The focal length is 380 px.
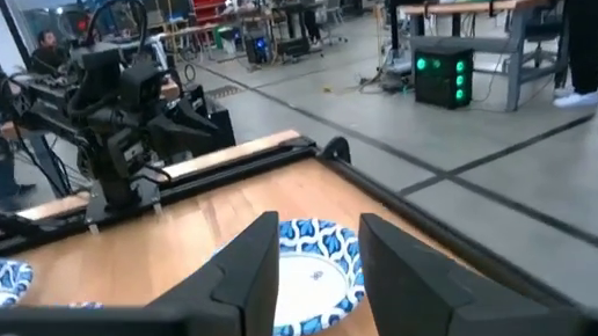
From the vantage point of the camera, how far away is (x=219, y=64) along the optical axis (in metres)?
5.321

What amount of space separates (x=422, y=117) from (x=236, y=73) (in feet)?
9.120

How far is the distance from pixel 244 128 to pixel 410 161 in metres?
1.693

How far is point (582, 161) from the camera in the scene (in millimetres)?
2107

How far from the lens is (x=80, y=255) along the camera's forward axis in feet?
1.845

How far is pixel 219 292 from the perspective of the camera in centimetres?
6.2

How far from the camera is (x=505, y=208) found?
1.845 m

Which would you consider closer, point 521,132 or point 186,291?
point 186,291

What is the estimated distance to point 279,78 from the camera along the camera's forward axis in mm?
4757

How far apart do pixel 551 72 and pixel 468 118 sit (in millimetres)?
762

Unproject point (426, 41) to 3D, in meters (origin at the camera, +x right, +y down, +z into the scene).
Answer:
(1.111, -1.114, 3.296)

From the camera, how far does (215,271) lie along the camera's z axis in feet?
0.227

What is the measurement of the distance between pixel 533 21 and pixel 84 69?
3358mm

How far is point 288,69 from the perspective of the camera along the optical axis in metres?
4.968

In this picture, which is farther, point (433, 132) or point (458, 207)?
point (433, 132)

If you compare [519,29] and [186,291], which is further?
[519,29]

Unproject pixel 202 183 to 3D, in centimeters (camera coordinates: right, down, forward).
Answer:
(-17.9, 2.9, 68.8)

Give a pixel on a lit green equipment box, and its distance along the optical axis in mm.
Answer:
(443, 78), 3144 mm
